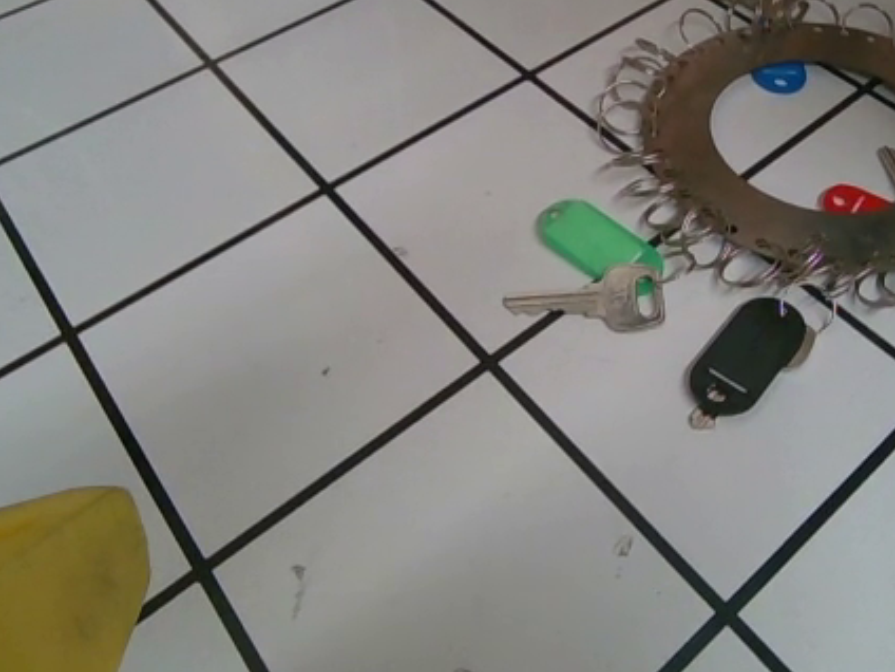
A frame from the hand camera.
Suppose something hits the green key at [594, 231] on the side next to the black key at [741, 358]. Does the green key at [594, 231] move right or left in the image?
left
From the camera's view, if the gripper moved a little leftward, would the space between it and the black key at [741, 358] get smaller or larger?
larger
